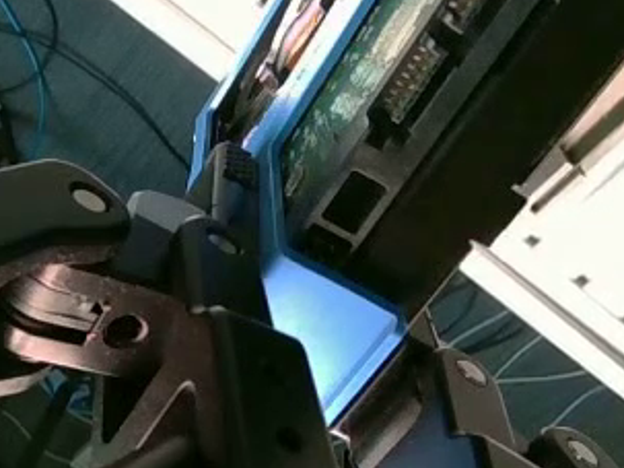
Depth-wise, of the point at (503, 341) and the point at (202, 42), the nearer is the point at (202, 42).
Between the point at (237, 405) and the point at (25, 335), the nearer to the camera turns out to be the point at (237, 405).
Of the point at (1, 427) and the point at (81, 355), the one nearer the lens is the point at (81, 355).
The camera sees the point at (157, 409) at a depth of 100 millimeters.
